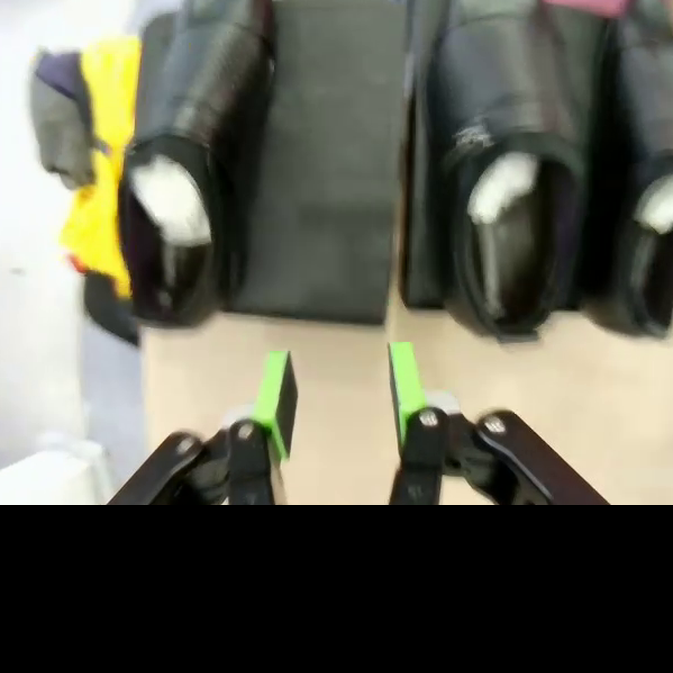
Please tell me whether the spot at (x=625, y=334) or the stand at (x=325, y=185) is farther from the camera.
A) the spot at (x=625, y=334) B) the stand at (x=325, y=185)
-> B) the stand at (x=325, y=185)
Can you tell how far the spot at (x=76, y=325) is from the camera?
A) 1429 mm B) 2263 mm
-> A) 1429 mm
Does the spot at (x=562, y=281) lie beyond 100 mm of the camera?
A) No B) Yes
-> B) Yes
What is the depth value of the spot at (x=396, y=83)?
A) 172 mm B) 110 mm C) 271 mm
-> C) 271 mm
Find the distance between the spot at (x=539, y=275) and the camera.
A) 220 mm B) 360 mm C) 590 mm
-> A) 220 mm
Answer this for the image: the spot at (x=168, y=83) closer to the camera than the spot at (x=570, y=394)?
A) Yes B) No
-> A) Yes
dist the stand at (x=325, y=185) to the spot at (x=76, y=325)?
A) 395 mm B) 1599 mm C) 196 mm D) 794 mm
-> B) 1599 mm
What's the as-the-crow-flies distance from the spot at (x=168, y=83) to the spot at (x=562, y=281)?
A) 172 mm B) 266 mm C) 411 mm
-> B) 266 mm
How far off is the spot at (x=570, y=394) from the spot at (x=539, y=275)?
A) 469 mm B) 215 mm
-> B) 215 mm
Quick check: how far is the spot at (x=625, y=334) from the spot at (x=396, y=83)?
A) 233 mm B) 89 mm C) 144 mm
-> A) 233 mm
